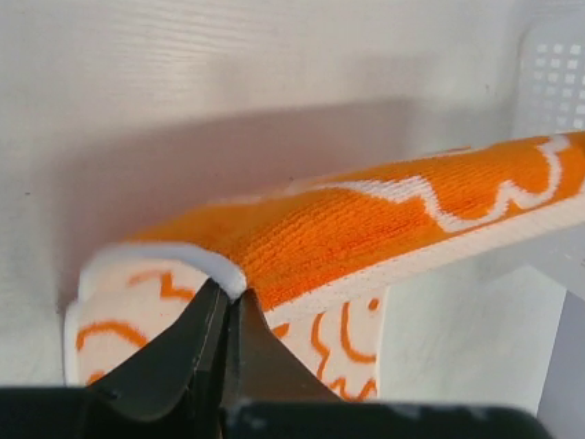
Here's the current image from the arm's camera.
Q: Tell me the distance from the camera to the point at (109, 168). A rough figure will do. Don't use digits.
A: twenty-four centimetres
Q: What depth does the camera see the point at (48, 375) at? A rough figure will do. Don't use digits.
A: twenty-four centimetres
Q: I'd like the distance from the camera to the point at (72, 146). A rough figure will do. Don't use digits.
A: twenty-three centimetres
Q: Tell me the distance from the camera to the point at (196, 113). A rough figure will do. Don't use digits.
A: twenty-six centimetres
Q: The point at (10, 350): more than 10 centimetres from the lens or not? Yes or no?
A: yes
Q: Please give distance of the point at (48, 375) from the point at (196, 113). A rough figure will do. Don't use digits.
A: fourteen centimetres
